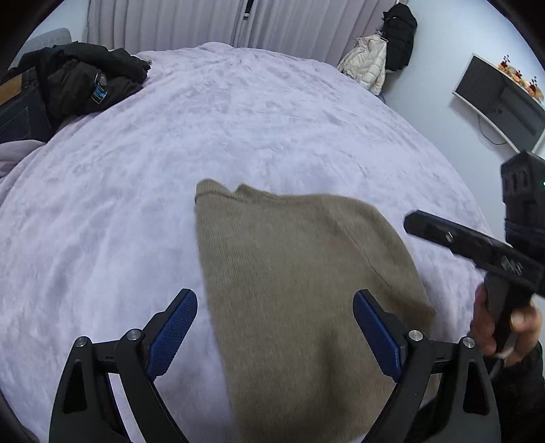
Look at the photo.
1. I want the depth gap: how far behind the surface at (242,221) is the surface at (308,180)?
The surface at (308,180) is 9.8 cm farther back.
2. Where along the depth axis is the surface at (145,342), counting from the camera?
It's about 6.2 cm away.
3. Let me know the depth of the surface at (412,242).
Estimated at 27.5 cm.
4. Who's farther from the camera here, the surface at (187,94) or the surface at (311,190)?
It's the surface at (187,94).
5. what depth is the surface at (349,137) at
I'd say 42.8 cm.
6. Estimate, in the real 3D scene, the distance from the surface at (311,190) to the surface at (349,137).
Close to 23.0 cm.
